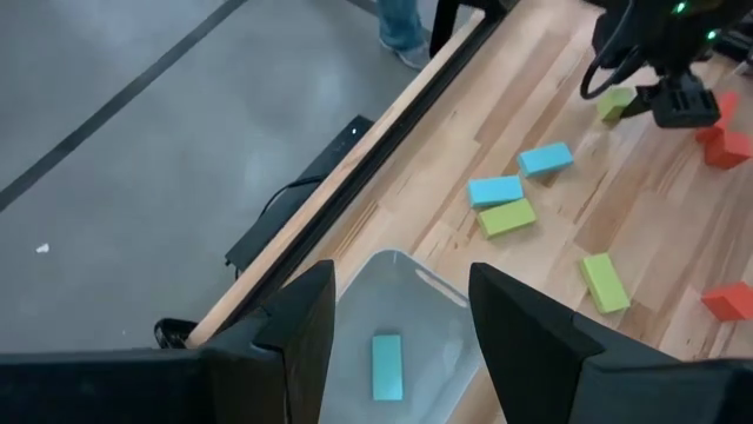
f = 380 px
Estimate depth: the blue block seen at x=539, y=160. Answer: Around 0.466 meters.
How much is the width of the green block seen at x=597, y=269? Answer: Around 0.034 meters.
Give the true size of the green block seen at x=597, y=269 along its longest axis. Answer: Around 0.059 meters.
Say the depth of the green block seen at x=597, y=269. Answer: Around 0.419 meters.
